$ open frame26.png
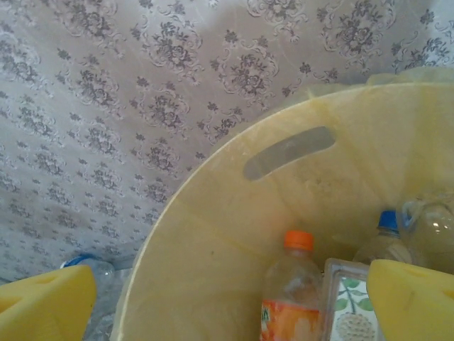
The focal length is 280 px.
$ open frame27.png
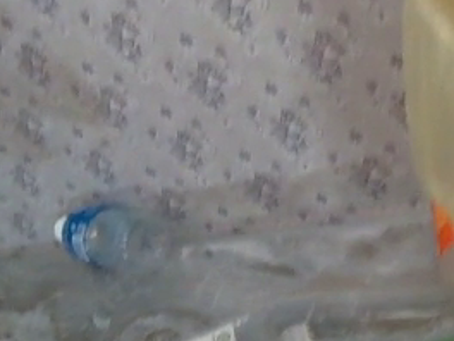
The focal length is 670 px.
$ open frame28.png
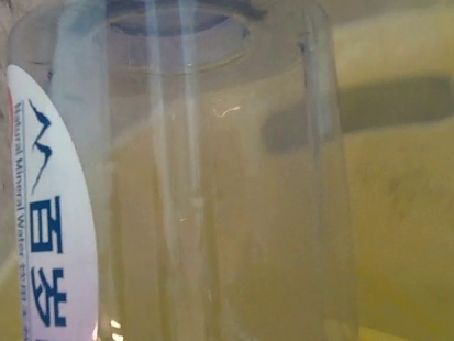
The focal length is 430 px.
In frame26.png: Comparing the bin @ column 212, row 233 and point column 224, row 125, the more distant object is point column 224, row 125.
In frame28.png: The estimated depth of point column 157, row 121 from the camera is 6.2cm.
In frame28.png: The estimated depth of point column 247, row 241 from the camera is 6.3cm.
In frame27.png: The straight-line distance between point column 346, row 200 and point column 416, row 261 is 11.3cm.
